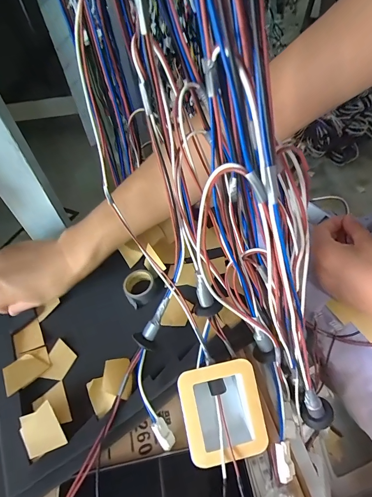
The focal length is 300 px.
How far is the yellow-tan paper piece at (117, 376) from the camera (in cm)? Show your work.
Endpoints: (123, 357), (124, 400)
True size ~ 4.1 cm
Apparent size = sqrt((124 - 123)**2 + (400 - 357)**2) = 43 px
Depth = focal length * true size / apparent size = 300 * 4.1 / 43 = 28.6 cm
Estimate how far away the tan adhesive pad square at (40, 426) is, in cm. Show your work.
Endpoints: (42, 403), (63, 446)
True size ~ 4.3 cm
Apparent size = sqrt((63 - 42)**2 + (446 - 403)**2) = 48 px
Depth = focal length * true size / apparent size = 300 * 4.3 / 48 = 26.9 cm
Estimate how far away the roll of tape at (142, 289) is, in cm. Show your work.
Endpoints: (130, 303), (156, 277)
True size ~ 4.5 cm
Apparent size = sqrt((156 - 130)**2 + (303 - 277)**2) = 37 px
Depth = focal length * true size / apparent size = 300 * 4.5 / 37 = 36.5 cm
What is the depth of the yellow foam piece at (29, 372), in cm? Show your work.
Endpoints: (6, 393), (49, 364)
True size ~ 5.6 cm
Apparent size = sqrt((49 - 6)**2 + (393 - 364)**2) = 52 px
Depth = focal length * true size / apparent size = 300 * 5.6 / 52 = 32.3 cm
